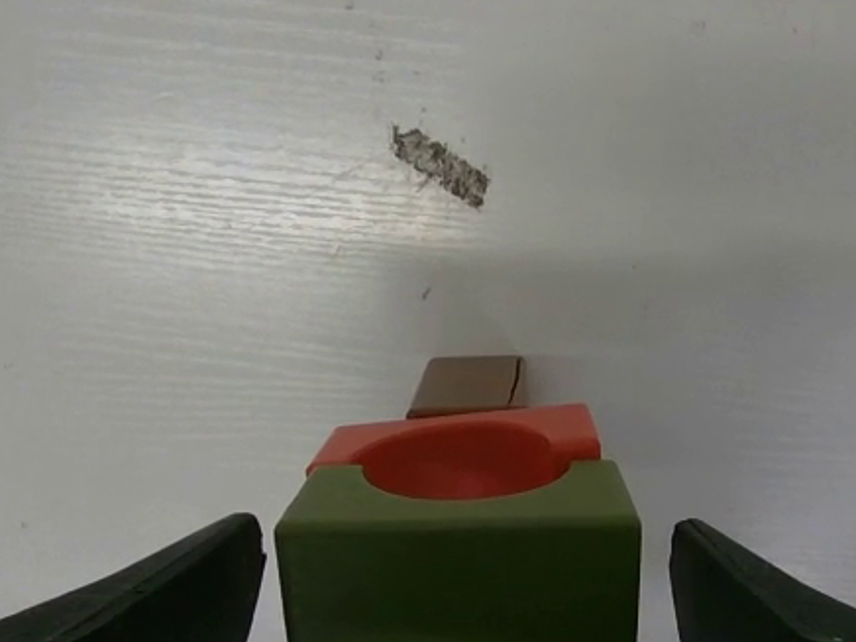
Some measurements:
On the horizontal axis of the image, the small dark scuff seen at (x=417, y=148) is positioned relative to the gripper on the left.
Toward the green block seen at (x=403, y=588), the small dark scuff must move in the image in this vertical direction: down.
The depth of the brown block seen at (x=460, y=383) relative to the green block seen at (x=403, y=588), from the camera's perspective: farther.
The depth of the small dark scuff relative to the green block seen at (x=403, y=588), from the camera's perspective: farther.
